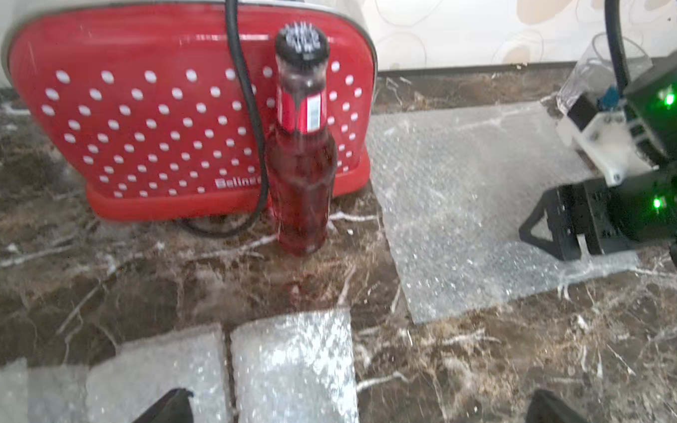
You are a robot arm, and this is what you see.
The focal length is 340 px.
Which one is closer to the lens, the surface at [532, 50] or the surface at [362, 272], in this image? The surface at [362, 272]
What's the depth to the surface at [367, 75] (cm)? 26.4 centimeters
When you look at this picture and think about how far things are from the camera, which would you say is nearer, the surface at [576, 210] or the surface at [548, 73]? The surface at [576, 210]
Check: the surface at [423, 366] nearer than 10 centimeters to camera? No
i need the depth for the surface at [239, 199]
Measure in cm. 33.9 centimeters
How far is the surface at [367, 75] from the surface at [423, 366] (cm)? 24.7 centimeters
